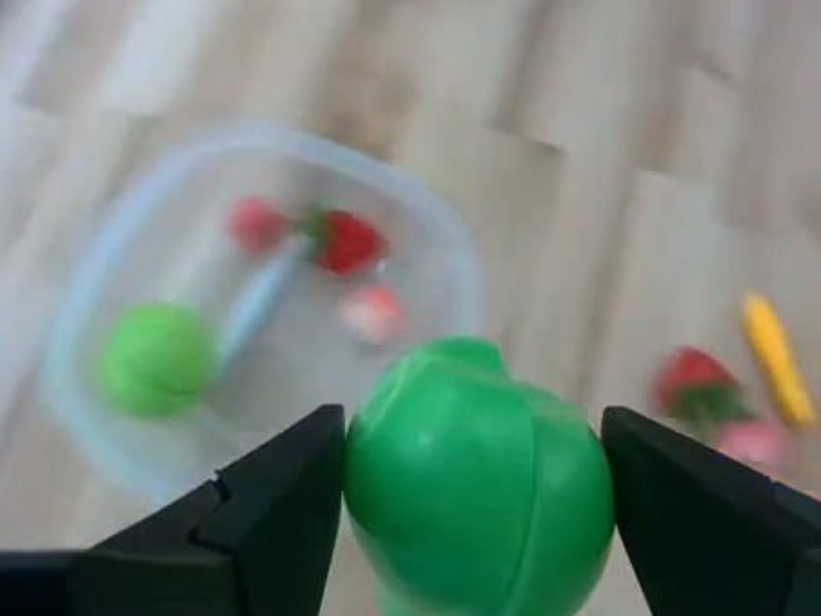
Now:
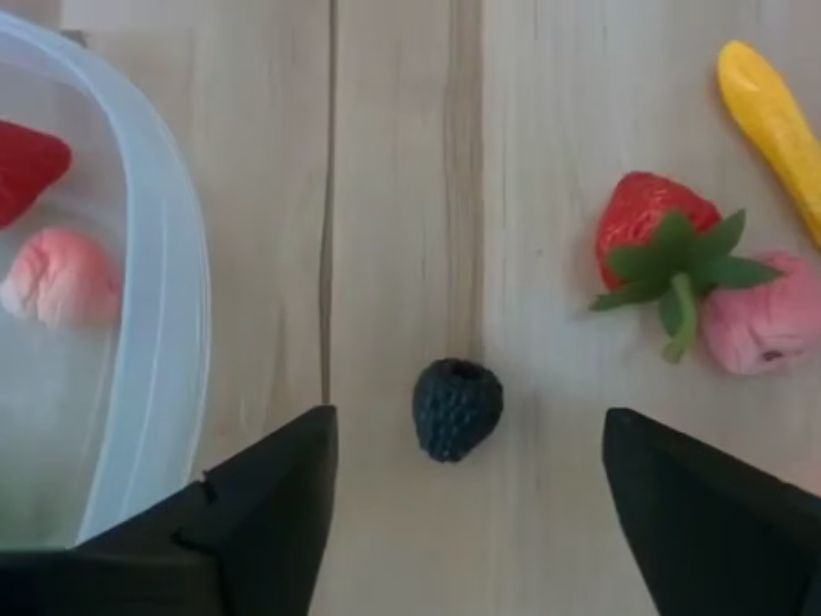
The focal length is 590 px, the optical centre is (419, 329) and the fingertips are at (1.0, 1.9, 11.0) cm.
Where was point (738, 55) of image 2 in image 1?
[754, 302]
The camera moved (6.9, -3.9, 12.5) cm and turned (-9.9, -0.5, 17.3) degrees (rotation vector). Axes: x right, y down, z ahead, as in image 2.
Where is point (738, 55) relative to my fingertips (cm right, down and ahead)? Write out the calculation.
In image 1: (754, 302)
Lens distortion: small
With the camera's turn undone = (754, 302) rotated by (9.9, 0.5, -17.3) degrees = (734, 94)
Parallax in y = 94 - 55 = 39 px
Pixels from centre = 94 - 329 = -235 px
Depth = (focal length · move down - pixels from centre · move ahead) / parallax = (590 · (-3.9) - (-235) · 12.5) / 39 = (-2301 - (-2937.5)) / 39 = 636.5 / 39 = 16.3 cm
Right of the camera ≈ 8.9 cm
Down from the camera ≈ -7.7 cm
From the fingertips = (right, down, depth) - fingertips = (8.9, -7.7, 16.3) - (1.0, 1.9, 11.0) = (7.9, -9.6, 5.3) cm
Between the fingers? no
